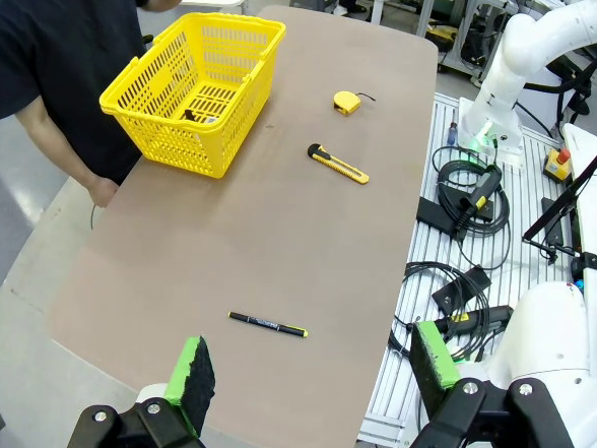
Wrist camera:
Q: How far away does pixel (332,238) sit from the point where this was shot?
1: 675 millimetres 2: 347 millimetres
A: 1
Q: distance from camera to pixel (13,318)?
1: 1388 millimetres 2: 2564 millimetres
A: 1
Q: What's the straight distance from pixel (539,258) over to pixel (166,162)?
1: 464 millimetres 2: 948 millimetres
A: 2
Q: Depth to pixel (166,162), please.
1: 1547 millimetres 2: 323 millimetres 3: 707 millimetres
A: 3
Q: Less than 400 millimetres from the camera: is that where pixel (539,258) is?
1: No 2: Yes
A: 1
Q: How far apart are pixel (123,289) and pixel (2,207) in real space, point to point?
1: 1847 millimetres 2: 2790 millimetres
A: 1
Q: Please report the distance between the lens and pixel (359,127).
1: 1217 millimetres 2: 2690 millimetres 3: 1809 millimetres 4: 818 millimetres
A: 4
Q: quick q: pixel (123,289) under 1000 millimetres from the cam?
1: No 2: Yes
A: 2
